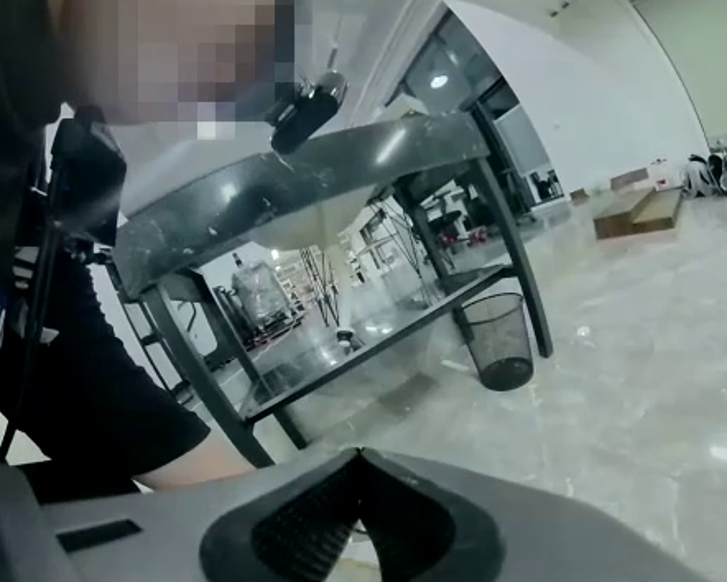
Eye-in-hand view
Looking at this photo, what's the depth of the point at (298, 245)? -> 80.8cm
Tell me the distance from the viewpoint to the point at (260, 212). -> 48.1cm
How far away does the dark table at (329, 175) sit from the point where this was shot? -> 52.9cm
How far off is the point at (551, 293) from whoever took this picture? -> 130.4cm
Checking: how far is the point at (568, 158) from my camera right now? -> 376.8cm
